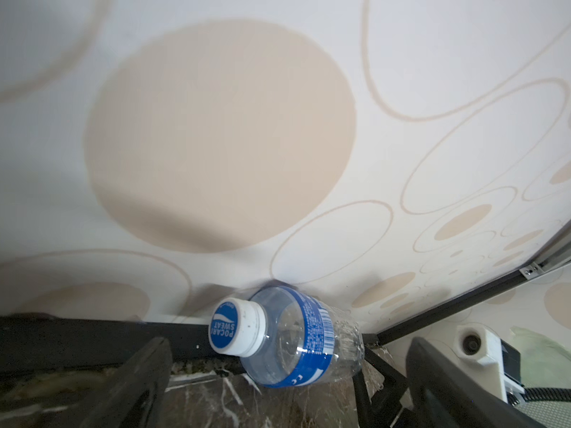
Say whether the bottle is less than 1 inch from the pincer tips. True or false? False.
